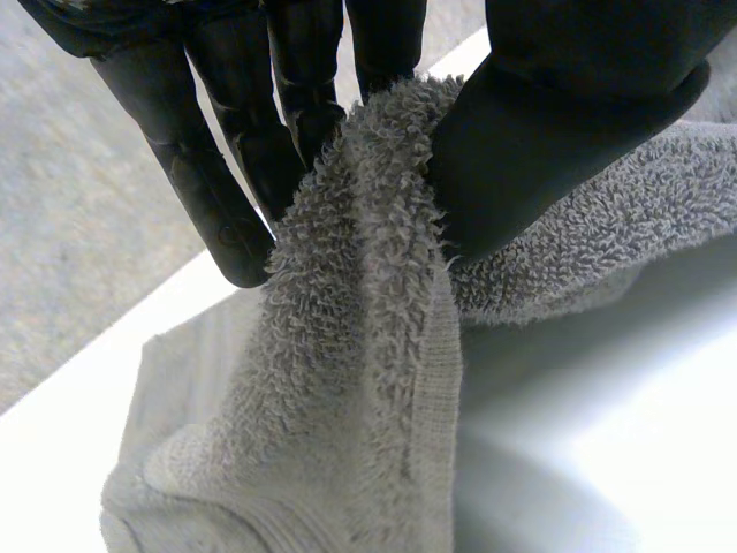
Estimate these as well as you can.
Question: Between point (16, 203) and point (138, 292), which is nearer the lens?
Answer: Point (16, 203) is the nearer one.

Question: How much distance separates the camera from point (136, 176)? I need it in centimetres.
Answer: The camera is 58.0 centimetres from point (136, 176).

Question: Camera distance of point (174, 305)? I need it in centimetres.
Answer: Point (174, 305) sits about 55.0 centimetres away.

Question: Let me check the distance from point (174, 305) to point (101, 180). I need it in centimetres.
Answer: Straight line: 18.3 centimetres.

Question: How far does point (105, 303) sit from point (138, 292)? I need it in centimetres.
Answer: Straight line: 4.1 centimetres.

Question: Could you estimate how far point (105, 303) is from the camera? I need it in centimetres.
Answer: Depth: 57.9 centimetres.

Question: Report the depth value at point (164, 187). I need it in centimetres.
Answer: It's 60.1 centimetres away.

